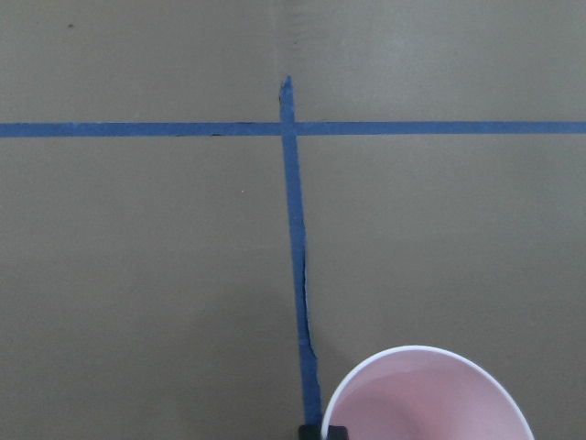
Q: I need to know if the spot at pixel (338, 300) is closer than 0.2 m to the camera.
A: no
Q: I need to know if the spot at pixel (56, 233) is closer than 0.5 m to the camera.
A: yes
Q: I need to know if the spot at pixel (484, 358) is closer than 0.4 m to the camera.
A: yes
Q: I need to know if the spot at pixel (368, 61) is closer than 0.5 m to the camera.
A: yes
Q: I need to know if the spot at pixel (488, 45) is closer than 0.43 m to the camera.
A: yes
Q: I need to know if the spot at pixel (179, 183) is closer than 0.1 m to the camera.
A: no
